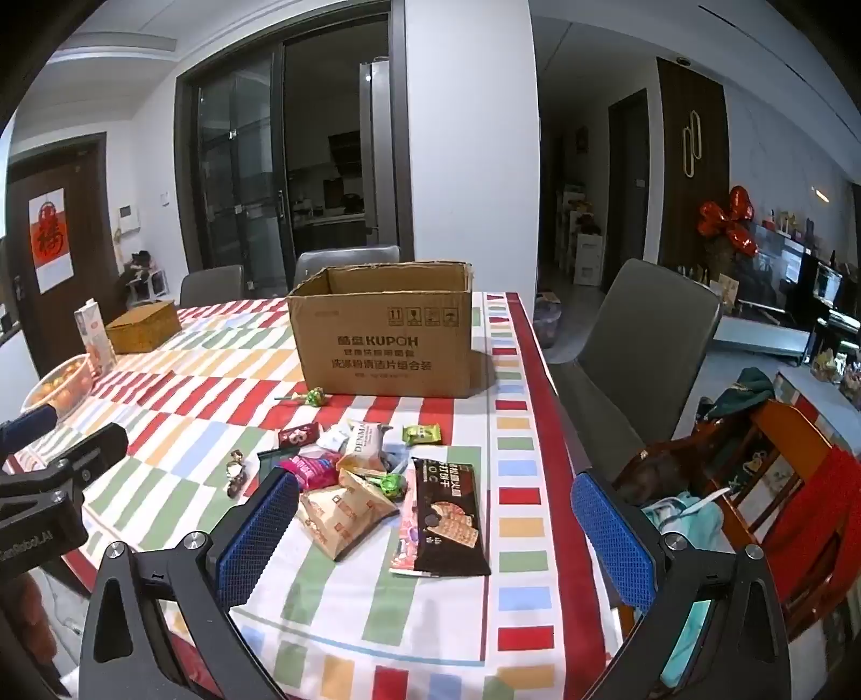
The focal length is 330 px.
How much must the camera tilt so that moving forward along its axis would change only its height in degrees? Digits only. 63
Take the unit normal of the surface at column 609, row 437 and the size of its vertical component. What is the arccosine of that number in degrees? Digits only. 1
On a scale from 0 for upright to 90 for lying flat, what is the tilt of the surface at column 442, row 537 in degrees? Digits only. 73
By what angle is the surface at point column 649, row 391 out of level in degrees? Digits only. 83
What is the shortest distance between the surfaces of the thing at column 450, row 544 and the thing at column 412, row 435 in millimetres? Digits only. 52
